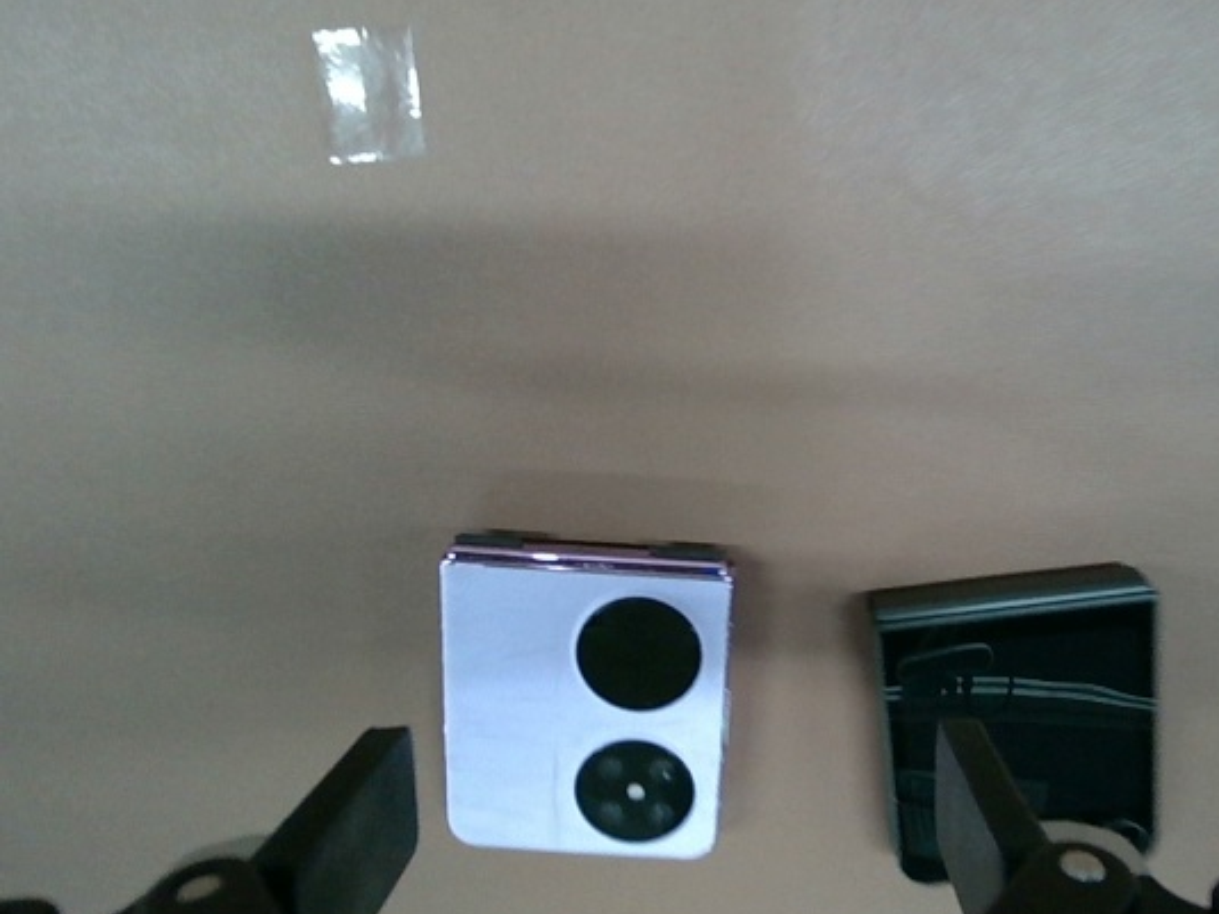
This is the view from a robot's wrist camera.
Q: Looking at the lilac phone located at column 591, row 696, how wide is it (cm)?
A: It measures about 7.4cm.
